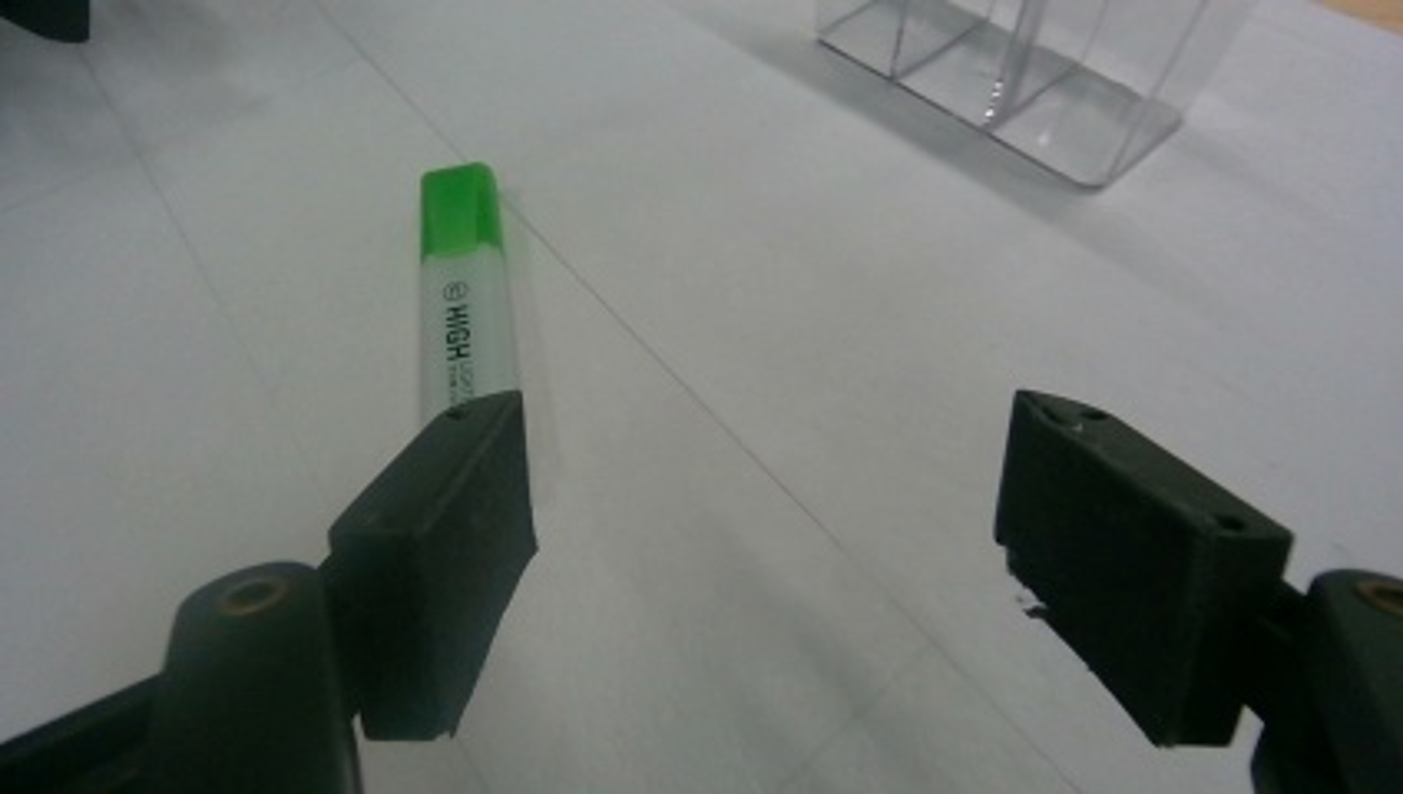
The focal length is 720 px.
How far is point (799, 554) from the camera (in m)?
0.170
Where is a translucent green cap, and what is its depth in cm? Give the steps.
Position in the image: (454, 190)
Edges: (423, 214), (499, 205)
Size in pixels = sqrt((499 - 423)^2 + (214 - 205)^2) = 77 px
Physical size: about 2.3 cm
Depth = focal length * physical size / size in pixels = 720 * 2.3 / 77 = 21.5 cm
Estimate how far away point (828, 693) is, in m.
0.153
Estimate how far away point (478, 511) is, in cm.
8.1
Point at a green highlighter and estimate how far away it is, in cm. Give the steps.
Position in the image: (464, 299)
Edges: (421, 291), (507, 291)
Size in pixels = 507 - 421 = 86 px
Physical size: about 2.4 cm
Depth = focal length * physical size / size in pixels = 720 * 2.4 / 86 = 20.1 cm
